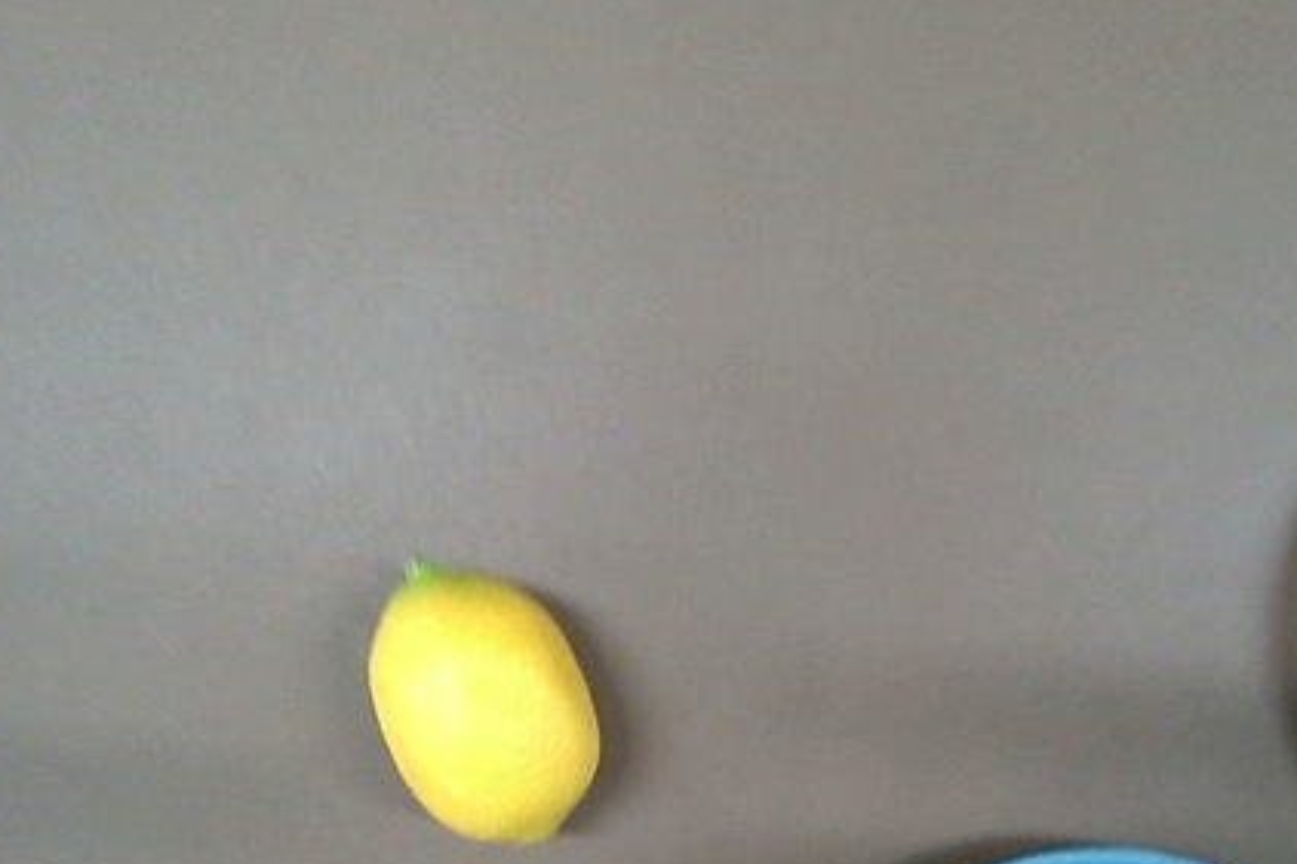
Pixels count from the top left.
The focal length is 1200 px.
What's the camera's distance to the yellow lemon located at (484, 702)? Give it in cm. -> Approx. 34.0 centimeters.
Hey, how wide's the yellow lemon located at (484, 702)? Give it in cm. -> Approx. 6.4 centimeters.
